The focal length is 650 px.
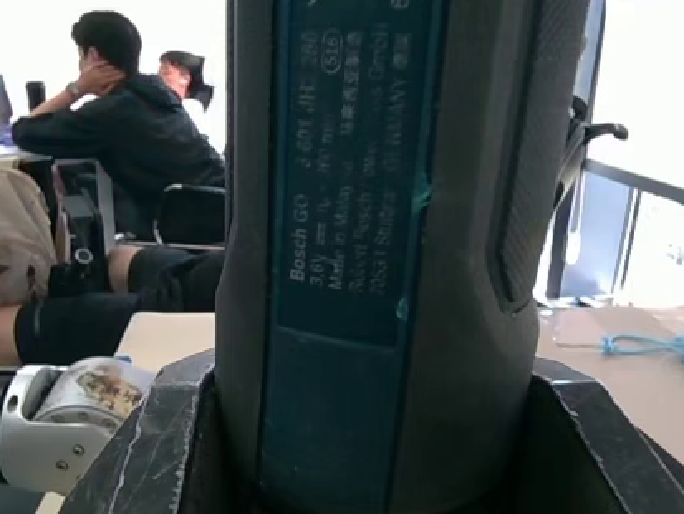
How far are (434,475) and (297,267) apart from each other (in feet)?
0.089

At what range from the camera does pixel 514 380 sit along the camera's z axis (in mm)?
71

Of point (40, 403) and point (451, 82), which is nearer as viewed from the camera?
point (451, 82)

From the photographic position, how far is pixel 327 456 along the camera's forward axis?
69 millimetres

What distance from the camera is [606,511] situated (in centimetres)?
6.1

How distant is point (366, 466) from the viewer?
68 mm

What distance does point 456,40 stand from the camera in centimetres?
5.7

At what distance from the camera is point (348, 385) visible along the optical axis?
6.6cm

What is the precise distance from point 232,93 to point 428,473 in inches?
1.73

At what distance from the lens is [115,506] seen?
5.9 centimetres

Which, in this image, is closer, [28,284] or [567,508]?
[567,508]

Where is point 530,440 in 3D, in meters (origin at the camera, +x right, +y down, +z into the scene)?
(0.022, 0.022, 0.077)

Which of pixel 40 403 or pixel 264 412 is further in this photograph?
pixel 40 403

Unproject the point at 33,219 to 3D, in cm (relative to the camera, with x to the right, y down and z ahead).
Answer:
(-57.9, -7.0, 121.7)

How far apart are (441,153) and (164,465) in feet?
0.129

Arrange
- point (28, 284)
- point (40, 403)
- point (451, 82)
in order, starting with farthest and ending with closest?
1. point (28, 284)
2. point (40, 403)
3. point (451, 82)

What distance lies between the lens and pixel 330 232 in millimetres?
62

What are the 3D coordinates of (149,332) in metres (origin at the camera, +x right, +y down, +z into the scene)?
(-0.191, 0.076, 0.644)

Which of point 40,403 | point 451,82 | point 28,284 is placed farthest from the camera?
point 28,284

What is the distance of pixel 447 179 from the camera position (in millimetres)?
60
